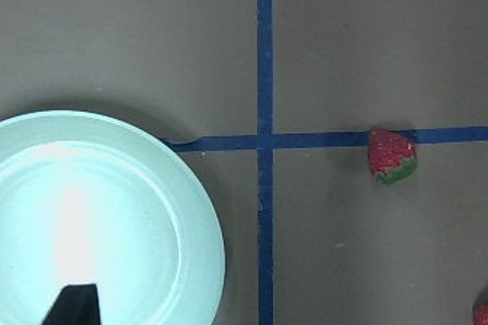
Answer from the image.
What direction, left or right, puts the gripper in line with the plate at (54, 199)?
left
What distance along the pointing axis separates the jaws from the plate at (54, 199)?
26.7 cm
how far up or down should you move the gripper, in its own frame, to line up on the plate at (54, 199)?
down by 5.9 cm
